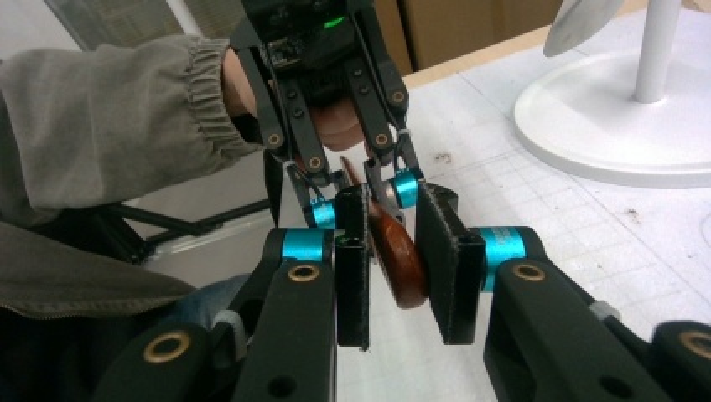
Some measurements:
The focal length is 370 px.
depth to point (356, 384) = 0.210 metres
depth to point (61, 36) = 2.124 metres
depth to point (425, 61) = 1.855 metres
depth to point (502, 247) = 0.075 metres
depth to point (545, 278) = 0.064 metres
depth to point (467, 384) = 0.191 metres
